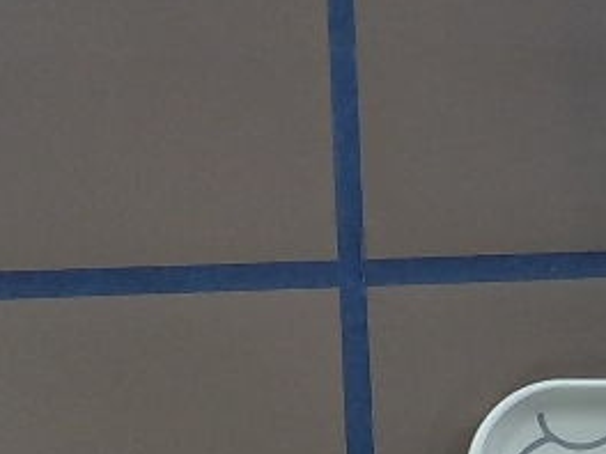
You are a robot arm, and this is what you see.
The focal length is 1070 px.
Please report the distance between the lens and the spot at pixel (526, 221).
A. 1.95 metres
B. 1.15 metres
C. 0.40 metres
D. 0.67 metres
C
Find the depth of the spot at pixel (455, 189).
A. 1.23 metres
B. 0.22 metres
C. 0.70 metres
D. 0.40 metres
D
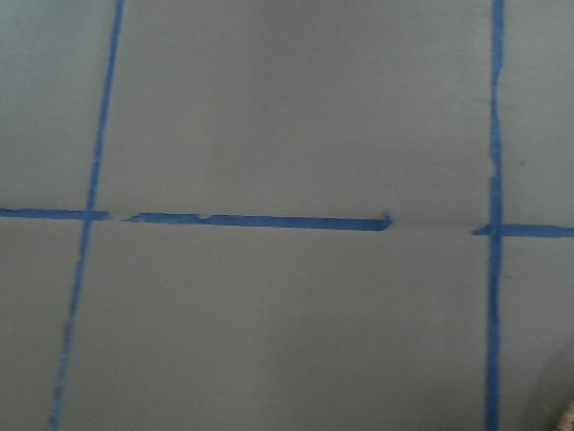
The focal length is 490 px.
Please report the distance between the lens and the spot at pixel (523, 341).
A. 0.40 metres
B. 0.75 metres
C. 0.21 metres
A
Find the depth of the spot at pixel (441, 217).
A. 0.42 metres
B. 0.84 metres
A
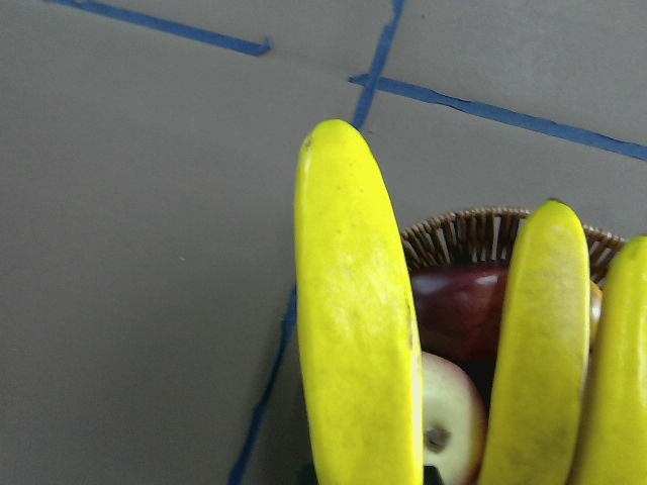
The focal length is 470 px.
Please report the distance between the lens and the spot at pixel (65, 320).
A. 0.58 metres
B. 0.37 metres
B
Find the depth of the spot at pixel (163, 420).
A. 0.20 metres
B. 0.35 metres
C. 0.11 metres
B
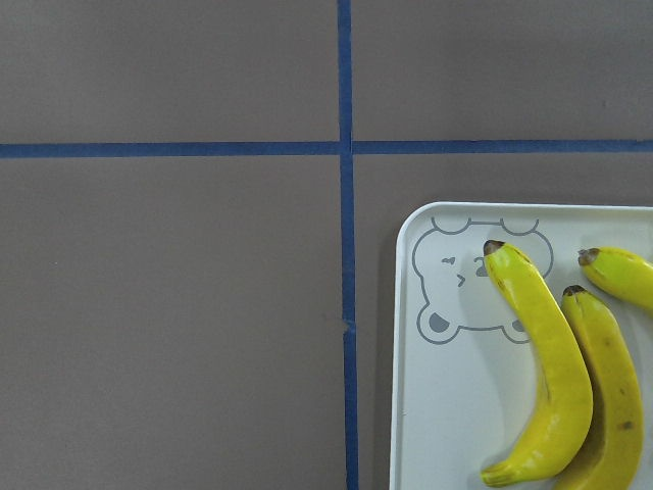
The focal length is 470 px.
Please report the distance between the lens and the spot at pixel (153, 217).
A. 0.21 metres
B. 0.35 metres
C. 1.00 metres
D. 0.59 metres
B
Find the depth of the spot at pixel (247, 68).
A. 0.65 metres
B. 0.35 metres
B
